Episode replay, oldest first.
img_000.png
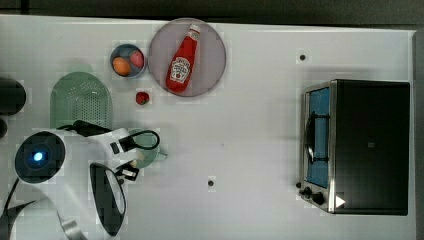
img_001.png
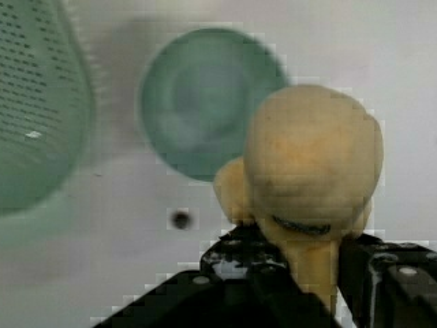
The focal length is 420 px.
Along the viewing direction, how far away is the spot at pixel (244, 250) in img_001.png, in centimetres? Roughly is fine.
about 13cm

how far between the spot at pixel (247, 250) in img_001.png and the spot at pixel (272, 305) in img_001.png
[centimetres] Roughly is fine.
about 4cm

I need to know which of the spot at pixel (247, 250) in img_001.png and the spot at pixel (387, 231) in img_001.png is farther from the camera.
the spot at pixel (387, 231) in img_001.png

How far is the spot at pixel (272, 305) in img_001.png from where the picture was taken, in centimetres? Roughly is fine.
about 9cm

